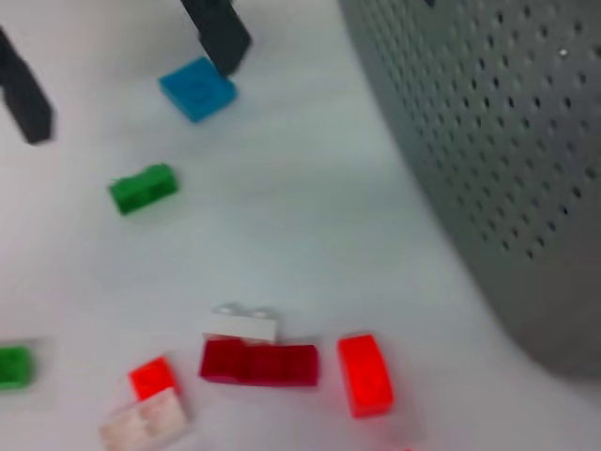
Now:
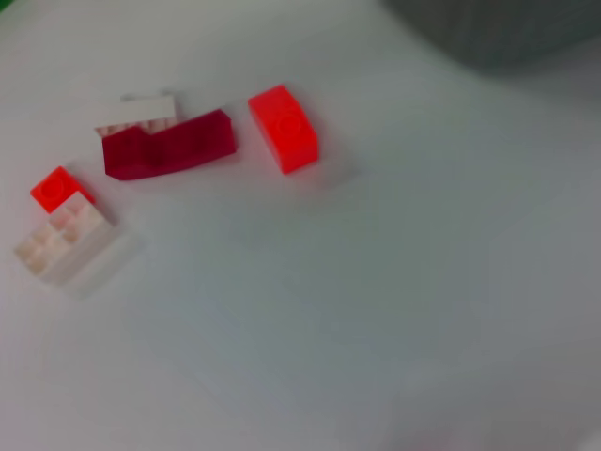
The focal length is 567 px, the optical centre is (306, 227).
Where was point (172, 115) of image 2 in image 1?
[271, 338]
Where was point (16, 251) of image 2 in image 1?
[100, 429]
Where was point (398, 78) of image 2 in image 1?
[475, 353]
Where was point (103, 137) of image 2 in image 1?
[206, 340]
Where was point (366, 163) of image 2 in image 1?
[431, 429]
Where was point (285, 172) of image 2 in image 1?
[354, 416]
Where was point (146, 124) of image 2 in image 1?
[246, 339]
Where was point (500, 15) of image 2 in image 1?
[582, 344]
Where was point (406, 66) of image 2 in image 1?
[484, 343]
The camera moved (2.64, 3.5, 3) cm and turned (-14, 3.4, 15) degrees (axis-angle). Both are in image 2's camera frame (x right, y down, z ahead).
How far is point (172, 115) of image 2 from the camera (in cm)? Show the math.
Match in image 1: (271, 338)
Lens distortion: small
Without the rotation = (271, 338) rotated by (14, -3.4, -15) degrees = (250, 209)
Parallax in y = 209 - 115 = 94 px
Pixels from centre = 209 - 227 = -18 px
Depth = (focal length * move down - pixels from centre * move ahead) / parallax = (567 * 3.5 - (-18) * 3) / 94 = (1984.5 - (-54)) / 94 = 2038.5 / 94 = 21.7 cm
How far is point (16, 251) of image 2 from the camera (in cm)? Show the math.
Match in image 1: (100, 429)
Lens distortion: small
Without the rotation = (100, 429) rotated by (14, -3.4, -15) degrees = (116, 334)
Parallax in x = 116 - 16 = 100 px
Pixels from centre = 116 - 306 = -190 px
Depth = (focal length * move right - pixels from centre * move ahead) / parallax = (567 * 2.64 - (-190) * 3) / 100 = (1496.88 - (-570)) / 100 = 2066.88 / 100 = 20.7 cm
